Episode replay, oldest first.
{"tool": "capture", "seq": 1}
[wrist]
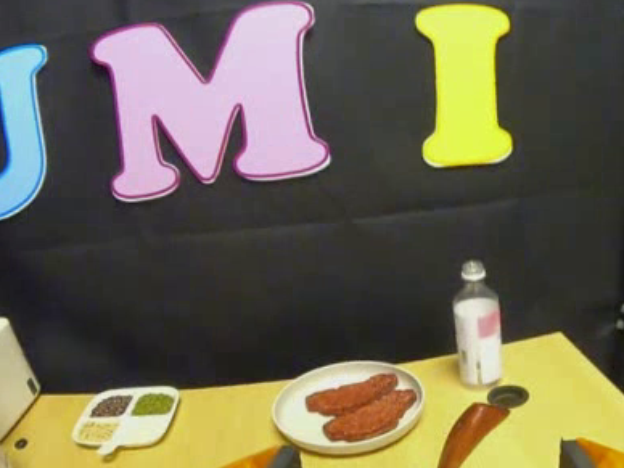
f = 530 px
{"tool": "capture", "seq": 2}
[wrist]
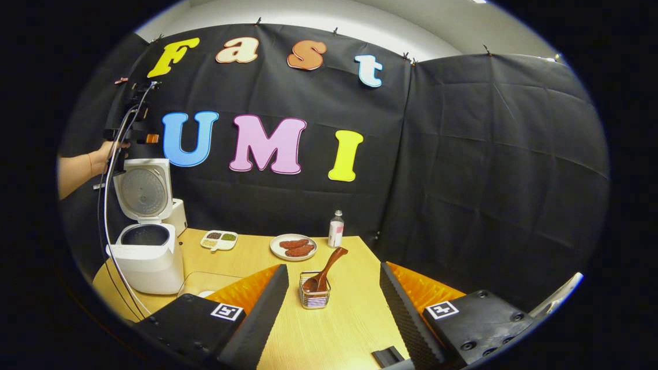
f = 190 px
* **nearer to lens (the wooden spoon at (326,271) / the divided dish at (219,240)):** the wooden spoon
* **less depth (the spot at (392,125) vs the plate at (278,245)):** the plate at (278,245)
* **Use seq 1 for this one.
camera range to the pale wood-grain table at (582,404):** 53 cm
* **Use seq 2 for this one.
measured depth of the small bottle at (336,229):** 76 cm
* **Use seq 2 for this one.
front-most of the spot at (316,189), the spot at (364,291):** the spot at (364,291)
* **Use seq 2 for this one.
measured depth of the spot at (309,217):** 98 cm
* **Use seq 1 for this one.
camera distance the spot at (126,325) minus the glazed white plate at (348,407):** 22 cm
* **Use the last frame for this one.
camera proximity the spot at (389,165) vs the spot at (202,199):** the spot at (202,199)
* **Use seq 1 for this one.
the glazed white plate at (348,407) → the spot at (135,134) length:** 55 cm
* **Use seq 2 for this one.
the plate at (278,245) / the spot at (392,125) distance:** 95 cm
